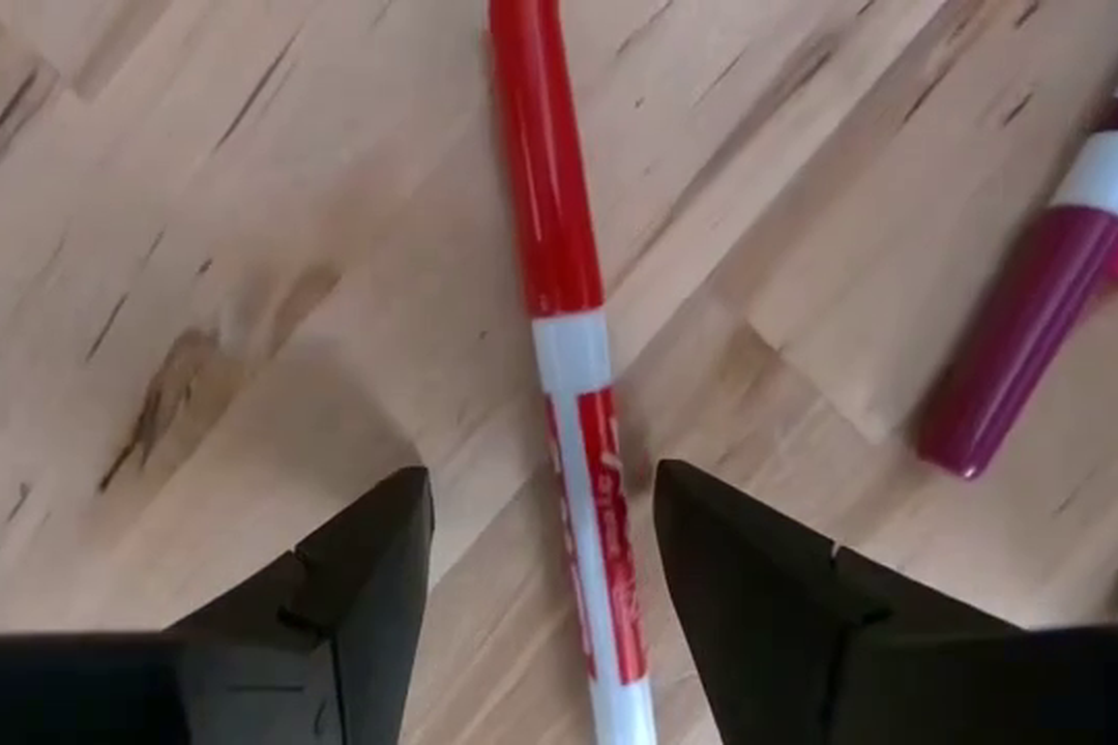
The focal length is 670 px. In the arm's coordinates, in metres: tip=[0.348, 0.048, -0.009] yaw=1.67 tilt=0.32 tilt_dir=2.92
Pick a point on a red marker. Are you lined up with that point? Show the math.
Red marker: pixel (564, 352)
Going straight down, the gripper lands at: (553, 488)
Offset right in the picture: about 0.000 m
Offset up in the picture: about 0.022 m
Picture right, in the arm's axes = (cos(yaw), sin(yaw)) = (cos(1.67), sin(1.67)) = (-0.099, 0.995)
Picture up, in the arm's axes = (-sin(yaw), cos(yaw)) = (-0.995, -0.099)
Move = offset right * picture right + offset up * picture up = 0.000 * (-0.099, 0.995) + 0.022 * (-0.995, -0.099) = (-0.022, -0.002) m
Goal = tip + move = (0.348, 0.048) + (-0.022, -0.002) = (0.326, 0.046) m
Distance to move = sqrt((-0.022)^2 + (-0.002)^2) = 0.022 m
Lined up (within 0.02 m)? 0.022 >= 0.02, so no
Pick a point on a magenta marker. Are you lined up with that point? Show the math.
Magenta marker: pixel (1034, 311)
Going straight down, the gripper lands at: (553, 488)
Offset right in the picture: about 0.077 m
Offset up in the picture: about 0.028 m
Picture right, in the arm's axes = (cos(yaw), sin(yaw)) = (cos(1.67), sin(1.67)) = (-0.099, 0.995)
Picture up, in the arm's axes = (-sin(yaw), cos(yaw)) = (-0.995, -0.099)
Move = offset right * picture right + offset up * picture up = 0.077 * (-0.099, 0.995) + 0.028 * (-0.995, -0.099) = (-0.035, 0.074) m
Goal = tip + move = (0.348, 0.048) + (-0.035, 0.074) = (0.313, 0.122) m
Distance to move = sqrt((-0.035)^2 + 0.074^2) = 0.082 m
Lined up (within 0.02 m)? 0.082 >= 0.02, so no
